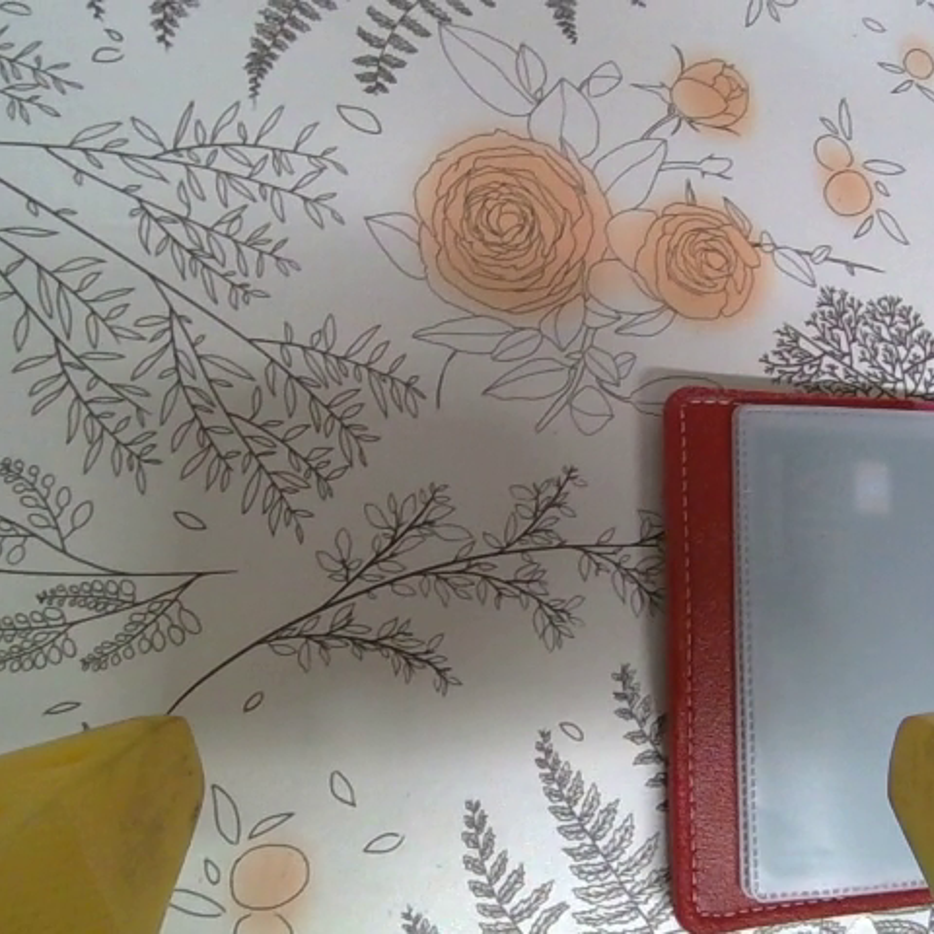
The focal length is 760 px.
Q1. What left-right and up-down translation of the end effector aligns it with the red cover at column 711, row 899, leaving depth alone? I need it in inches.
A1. Move 1.1 inches right and 2.6 inches down to align with the red cover.

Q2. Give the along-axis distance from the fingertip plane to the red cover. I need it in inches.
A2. The red cover is 1.0 inches ahead.

